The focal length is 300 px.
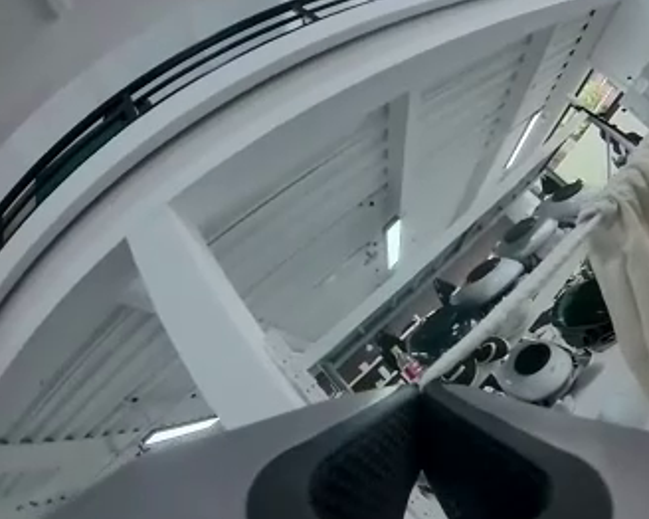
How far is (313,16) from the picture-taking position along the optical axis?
1771 millimetres

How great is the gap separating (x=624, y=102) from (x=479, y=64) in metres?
2.56

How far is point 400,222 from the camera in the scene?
2737 millimetres

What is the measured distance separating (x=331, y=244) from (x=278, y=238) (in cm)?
71.2

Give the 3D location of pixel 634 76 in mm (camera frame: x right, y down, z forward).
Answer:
(3988, -2523, 2174)

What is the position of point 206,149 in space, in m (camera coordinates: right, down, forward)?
(-0.505, -0.442, 1.229)

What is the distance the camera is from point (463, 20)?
134.3 centimetres

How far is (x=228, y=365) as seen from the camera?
93.3cm

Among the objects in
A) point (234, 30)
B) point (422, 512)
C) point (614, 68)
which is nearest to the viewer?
point (422, 512)

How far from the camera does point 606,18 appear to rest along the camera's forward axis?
204.7 centimetres

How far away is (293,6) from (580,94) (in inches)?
184.38

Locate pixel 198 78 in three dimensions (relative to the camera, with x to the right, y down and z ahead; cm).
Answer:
(-88.9, -115.4, 182.5)

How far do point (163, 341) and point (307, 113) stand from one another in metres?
2.10

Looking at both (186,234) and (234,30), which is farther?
(234,30)

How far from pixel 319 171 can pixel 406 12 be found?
1.15 m

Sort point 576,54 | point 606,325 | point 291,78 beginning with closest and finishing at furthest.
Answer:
point 606,325
point 291,78
point 576,54

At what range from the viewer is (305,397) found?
95.5cm

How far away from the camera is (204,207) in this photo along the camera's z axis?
1331mm

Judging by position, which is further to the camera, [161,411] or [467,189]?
[467,189]

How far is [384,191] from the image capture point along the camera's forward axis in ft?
9.07

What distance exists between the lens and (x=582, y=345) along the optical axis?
1.03 meters

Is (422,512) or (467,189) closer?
(422,512)

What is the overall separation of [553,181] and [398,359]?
1716 millimetres
